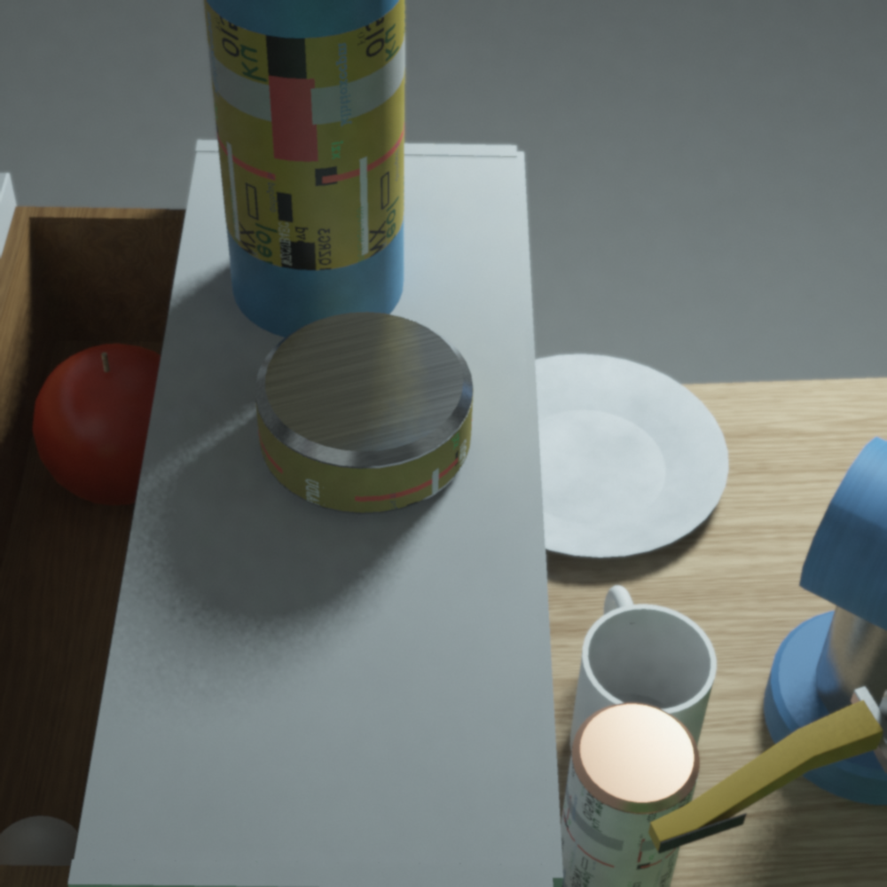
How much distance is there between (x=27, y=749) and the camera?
683 millimetres

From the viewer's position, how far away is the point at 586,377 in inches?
46.15

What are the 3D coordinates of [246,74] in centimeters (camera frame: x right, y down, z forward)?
(-7.3, -13.7, 60.1)

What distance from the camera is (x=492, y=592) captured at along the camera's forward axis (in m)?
0.602

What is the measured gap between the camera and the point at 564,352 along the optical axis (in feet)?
6.951

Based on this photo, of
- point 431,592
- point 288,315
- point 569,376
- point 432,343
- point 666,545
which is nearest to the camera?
point 431,592

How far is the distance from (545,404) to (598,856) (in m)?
0.395

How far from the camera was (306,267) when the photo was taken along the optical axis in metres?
0.662

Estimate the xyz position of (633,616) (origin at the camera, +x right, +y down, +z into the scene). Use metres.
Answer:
(0.110, 0.100, 0.939)

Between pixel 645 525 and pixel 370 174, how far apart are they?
0.499 m

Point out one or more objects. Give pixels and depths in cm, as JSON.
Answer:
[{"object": "plate", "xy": [623, 456], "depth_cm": 113.3}]

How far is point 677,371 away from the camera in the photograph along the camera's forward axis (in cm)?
209.9

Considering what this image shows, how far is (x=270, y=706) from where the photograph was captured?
56.6 centimetres

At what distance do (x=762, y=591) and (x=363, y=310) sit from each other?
0.469m

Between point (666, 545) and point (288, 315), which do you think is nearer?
point (288, 315)

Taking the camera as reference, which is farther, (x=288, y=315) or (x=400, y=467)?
(x=288, y=315)

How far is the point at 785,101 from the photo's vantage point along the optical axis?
251.4 cm

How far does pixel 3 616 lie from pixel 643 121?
1898 millimetres
